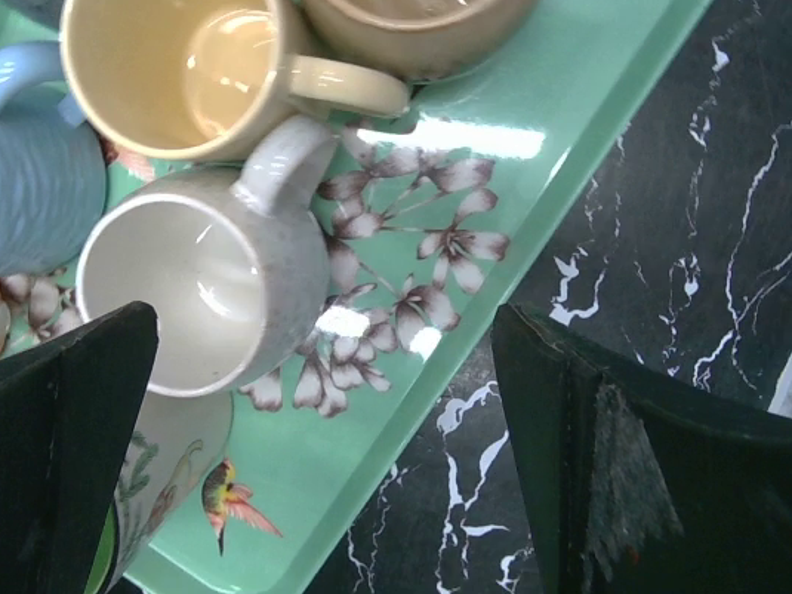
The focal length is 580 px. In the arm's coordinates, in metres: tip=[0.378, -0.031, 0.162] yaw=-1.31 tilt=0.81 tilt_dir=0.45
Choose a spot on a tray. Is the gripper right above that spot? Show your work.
Tray: at (437, 205)
Spot straight below the gripper: (385, 255)
Offset right in the picture ≈ 0.025 m
Offset up in the picture ≈ 0.024 m
Picture right, in the arm's axes = (cos(yaw), sin(yaw)) = (cos(-1.31), sin(-1.31)) = (0.258, -0.966)
Picture up, in the arm's axes = (-sin(yaw), cos(yaw)) = (0.966, 0.258)
Move = offset right × picture right + offset up × picture up = 0.025 × (0.258, -0.966) + 0.024 × (0.966, 0.258) = (0.030, -0.018) m
Goal = tip + move = (0.378, -0.031) + (0.030, -0.018) = (0.408, -0.049) m
Length of the move = √(0.030² + (-0.018)²) = 0.035 m
Lined up (within 0.02 m)? 0.035 ≥ 0.02, so no
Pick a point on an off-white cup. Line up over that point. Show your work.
Off-white cup: at (187, 52)
Spot straight below the gripper: (385, 255)
Offset right in the picture ≈ -0.092 m
Offset up in the picture ≈ 0.096 m
Picture right, in the arm's axes = (cos(yaw), sin(yaw)) = (cos(-1.31), sin(-1.31)) = (0.258, -0.966)
Picture up, in the arm's axes = (-sin(yaw), cos(yaw)) = (0.966, 0.258)
Move = offset right × picture right + offset up × picture up = -0.092 × (0.258, -0.966) + 0.096 × (0.966, 0.258) = (0.069, 0.114) m
Goal = tip + move = (0.378, -0.031) + (0.069, 0.114) = (0.447, 0.083) m
Length of the move = √(0.069² + 0.114²) = 0.133 m
Lined up to begin with (within 0.02 m)? 0.133 ≥ 0.02, so no
